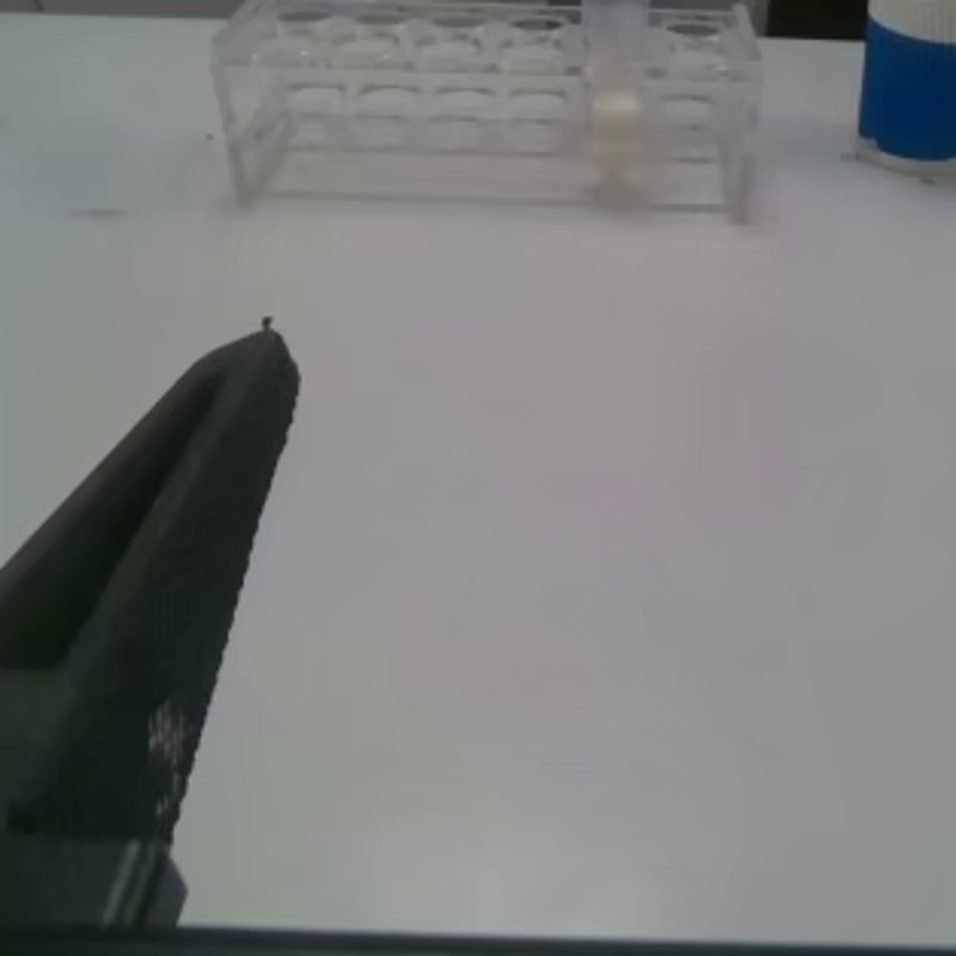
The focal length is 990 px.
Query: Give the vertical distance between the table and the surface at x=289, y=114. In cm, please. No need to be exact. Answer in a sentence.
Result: Its height is 2 centimetres.
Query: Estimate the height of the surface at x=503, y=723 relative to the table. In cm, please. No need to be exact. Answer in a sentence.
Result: Its height is 0 centimetres.
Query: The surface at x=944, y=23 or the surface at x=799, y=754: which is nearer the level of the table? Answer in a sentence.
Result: It's the surface at x=799, y=754.
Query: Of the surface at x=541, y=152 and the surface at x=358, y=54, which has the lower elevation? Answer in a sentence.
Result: The surface at x=541, y=152 is lower.
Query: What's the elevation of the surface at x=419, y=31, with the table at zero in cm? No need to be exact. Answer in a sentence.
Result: It's 6 centimetres up.
